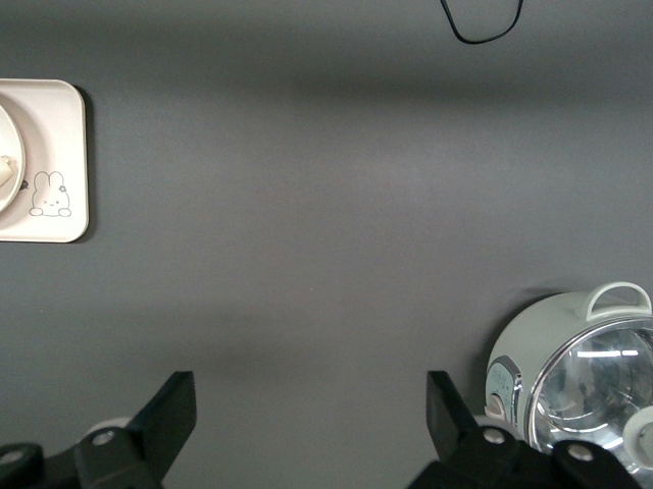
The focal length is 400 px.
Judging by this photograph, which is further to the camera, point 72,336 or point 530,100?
point 72,336

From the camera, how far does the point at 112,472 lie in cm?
9.1

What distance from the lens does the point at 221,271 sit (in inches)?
22.09

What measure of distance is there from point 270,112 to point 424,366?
41.8 centimetres

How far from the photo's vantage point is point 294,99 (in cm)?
53.6

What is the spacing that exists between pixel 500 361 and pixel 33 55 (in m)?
0.748

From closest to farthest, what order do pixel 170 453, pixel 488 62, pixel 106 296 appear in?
1. pixel 170 453
2. pixel 488 62
3. pixel 106 296

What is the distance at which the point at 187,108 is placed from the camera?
54.1 cm

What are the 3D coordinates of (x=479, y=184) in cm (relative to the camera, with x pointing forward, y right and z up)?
(54.1, 20.6, 8.4)

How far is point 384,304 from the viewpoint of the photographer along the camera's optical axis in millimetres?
560

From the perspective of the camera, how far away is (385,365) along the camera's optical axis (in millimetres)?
569

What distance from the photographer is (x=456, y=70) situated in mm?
528

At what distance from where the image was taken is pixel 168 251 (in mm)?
560

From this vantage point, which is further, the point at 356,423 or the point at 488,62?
the point at 356,423

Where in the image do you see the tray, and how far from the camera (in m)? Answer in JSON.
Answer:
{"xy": [51, 132], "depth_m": 0.546}

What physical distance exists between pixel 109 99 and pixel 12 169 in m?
0.173

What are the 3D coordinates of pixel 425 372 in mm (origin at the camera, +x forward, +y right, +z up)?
(569, 140, -183)

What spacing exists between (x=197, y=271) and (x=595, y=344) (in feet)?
1.814
